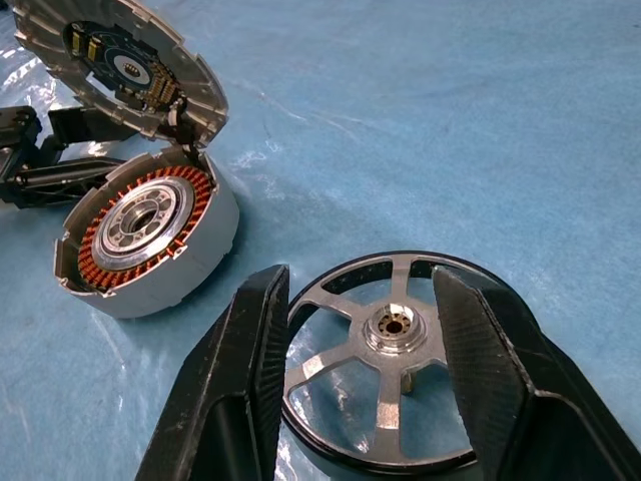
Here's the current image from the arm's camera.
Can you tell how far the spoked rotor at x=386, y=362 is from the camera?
Roughly 12.5 cm from the viewpoint.
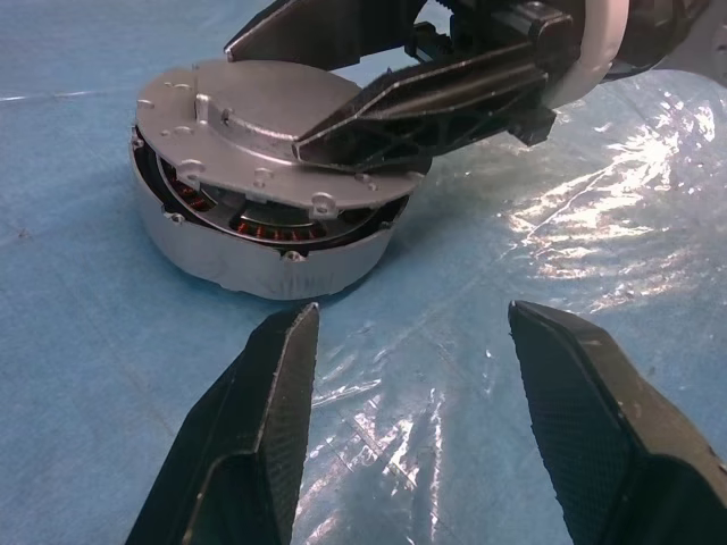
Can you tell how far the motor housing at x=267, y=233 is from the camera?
Roughly 12.4 cm from the viewpoint.
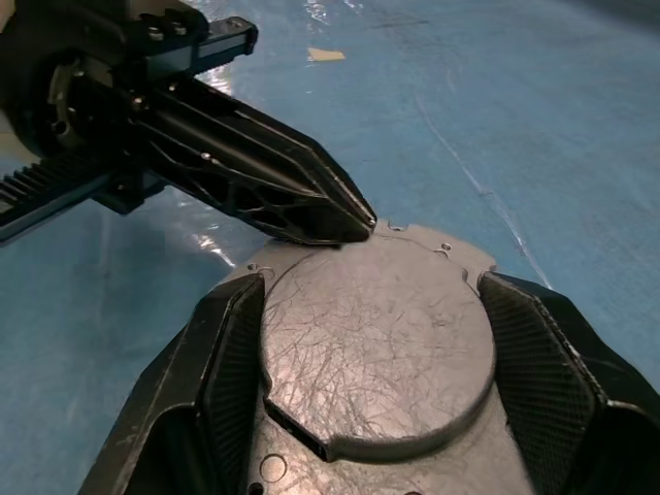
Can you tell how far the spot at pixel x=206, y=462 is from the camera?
Roughly 6.2 cm from the viewpoint.
